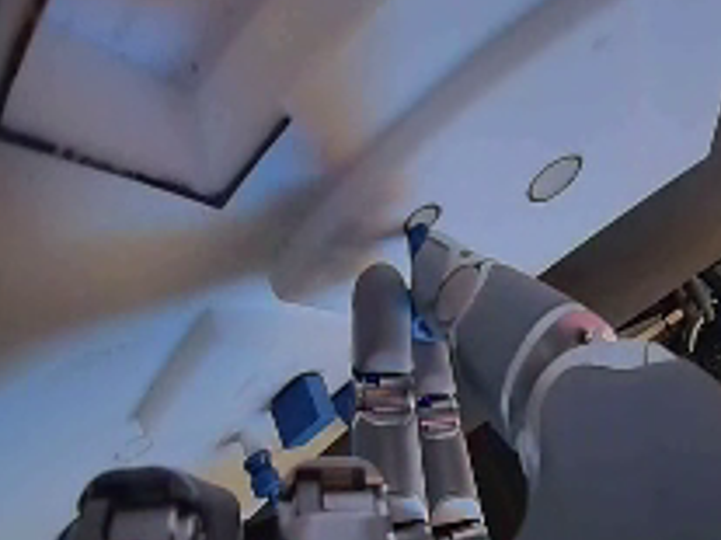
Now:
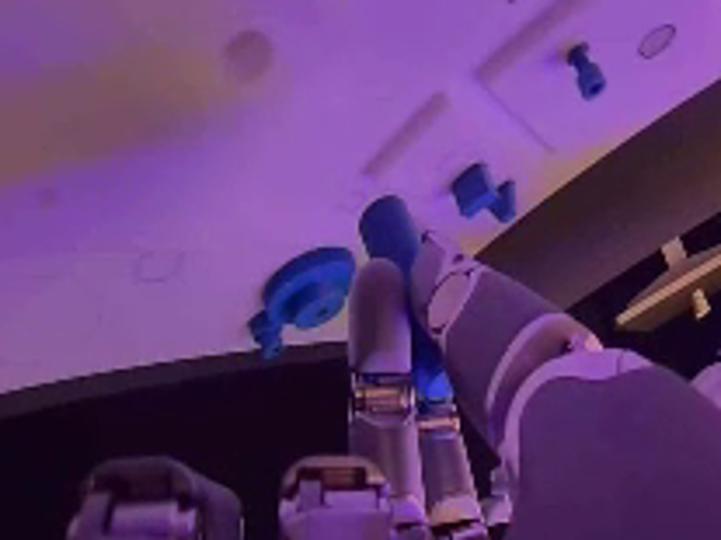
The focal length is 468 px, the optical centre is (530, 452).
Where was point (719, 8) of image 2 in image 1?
[647, 117]
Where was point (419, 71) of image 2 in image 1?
[152, 306]
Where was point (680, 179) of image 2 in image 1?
[597, 301]
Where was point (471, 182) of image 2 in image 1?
[294, 408]
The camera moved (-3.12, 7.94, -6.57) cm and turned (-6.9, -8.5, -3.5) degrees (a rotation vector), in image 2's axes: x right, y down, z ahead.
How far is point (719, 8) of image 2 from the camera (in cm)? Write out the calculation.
Same point in image 1: (647, 117)
Lens distortion: too large to triangulate
Estimated depth: about 19.9 cm
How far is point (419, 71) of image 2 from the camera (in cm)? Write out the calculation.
Same point in image 1: (152, 306)
Lens distortion: too large to triangulate
Estimated depth: about 16.5 cm
